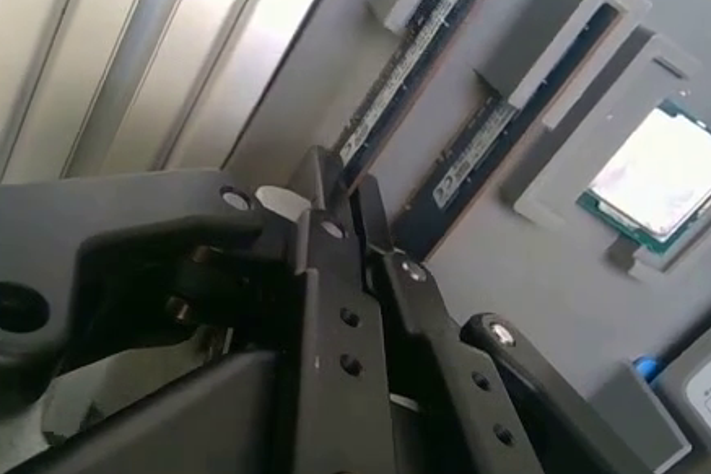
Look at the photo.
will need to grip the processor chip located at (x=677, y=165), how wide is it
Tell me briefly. Best guess: 0.036 m.
